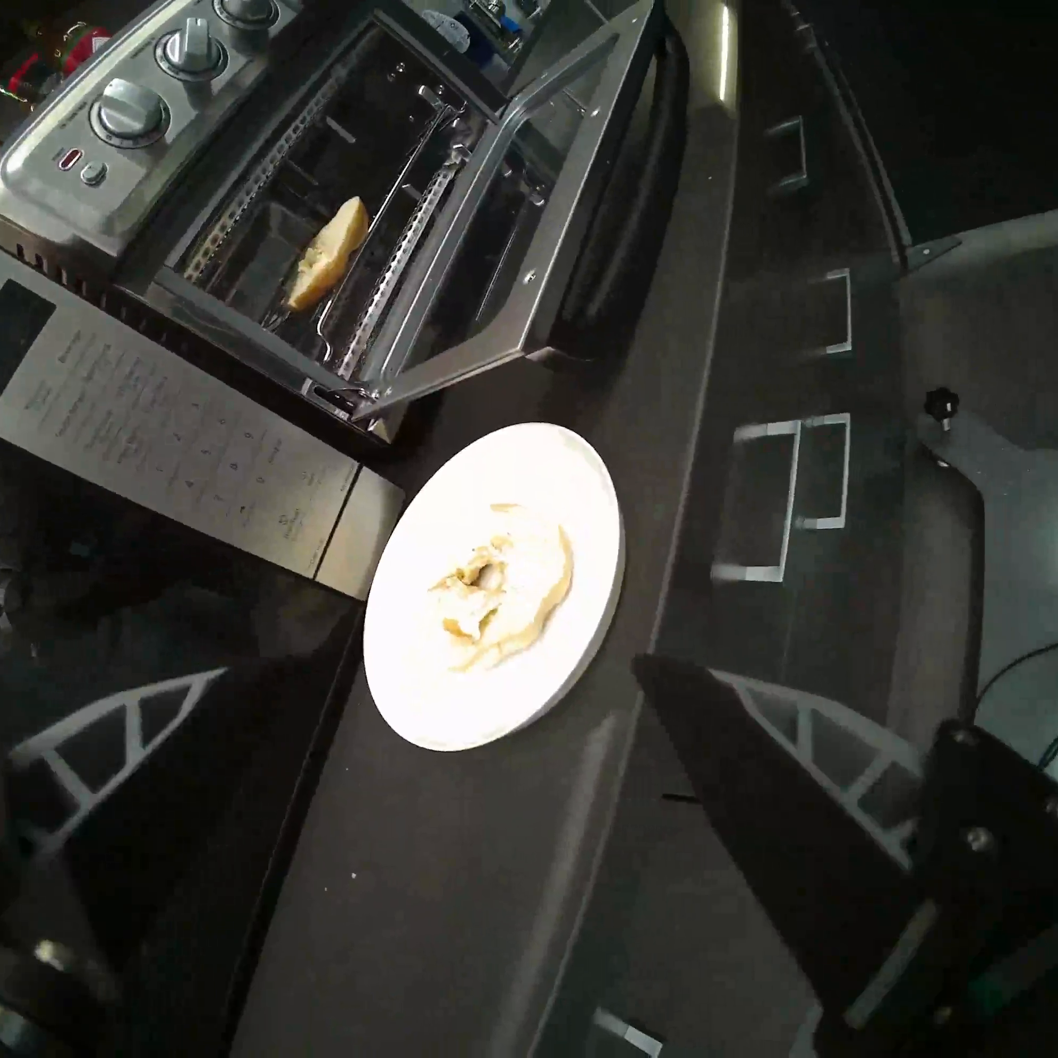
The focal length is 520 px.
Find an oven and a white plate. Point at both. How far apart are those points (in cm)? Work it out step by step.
Oven: pixel (219, 134), depth ≈ 30.8 cm
White plate: pixel (537, 464), depth ≈ 28.7 cm
Gap in the image plane ≈ 31.1 cm
Depth gap = 30.8 - 28.7 = 2.1 cm
Straight-line distance = √(gap in the image plane² + depth gap²) = √(31.1² + 2.1²) = 31.2 cm
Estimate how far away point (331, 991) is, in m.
0.243
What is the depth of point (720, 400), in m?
0.254
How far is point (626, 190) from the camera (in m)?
0.306
